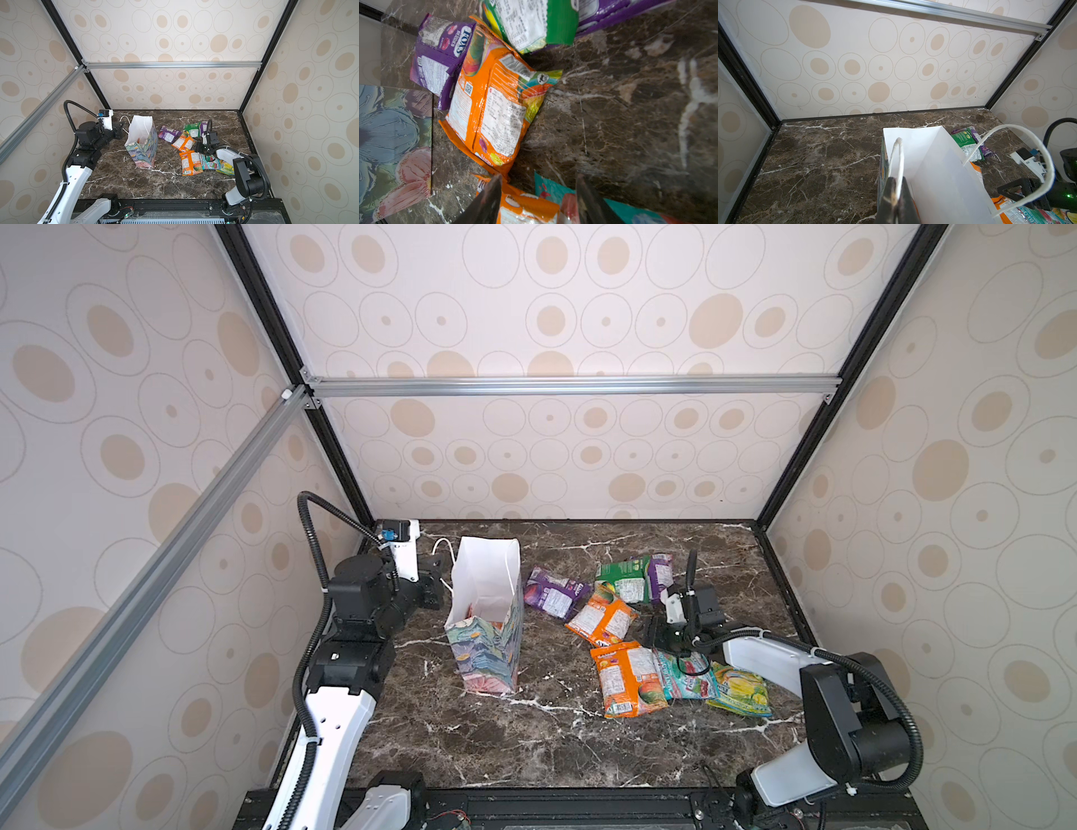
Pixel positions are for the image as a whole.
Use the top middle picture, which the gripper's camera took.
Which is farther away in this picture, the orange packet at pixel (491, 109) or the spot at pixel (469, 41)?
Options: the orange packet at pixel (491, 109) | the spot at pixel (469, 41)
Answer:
the spot at pixel (469, 41)
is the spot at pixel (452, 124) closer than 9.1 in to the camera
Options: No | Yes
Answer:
Yes
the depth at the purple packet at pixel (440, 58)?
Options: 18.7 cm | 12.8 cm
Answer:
18.7 cm
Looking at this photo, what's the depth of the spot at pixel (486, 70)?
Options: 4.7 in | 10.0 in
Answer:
4.7 in
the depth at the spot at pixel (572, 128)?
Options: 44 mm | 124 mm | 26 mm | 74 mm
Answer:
124 mm
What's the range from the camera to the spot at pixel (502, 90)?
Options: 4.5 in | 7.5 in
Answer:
4.5 in
